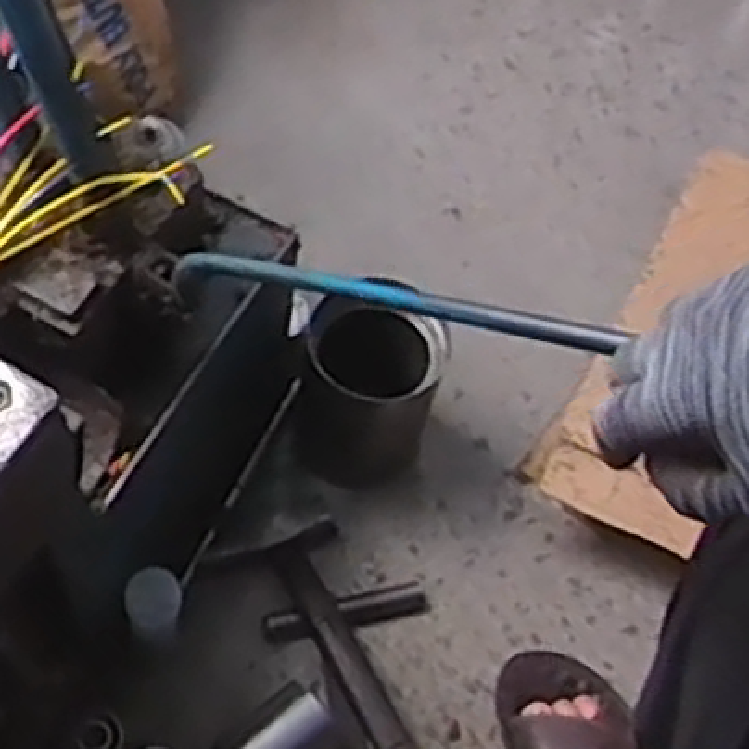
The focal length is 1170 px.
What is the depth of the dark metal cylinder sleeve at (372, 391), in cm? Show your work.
Endpoints: (382, 305), (338, 485)
Physical size ≈ 16.5 cm
Size in the image = sqrt((382 - 338)^2 + (485 - 305)^2) = 185 px
Depth = focal length * physical size / size in the image = 1170 * 16.5 / 185 = 104.4 cm
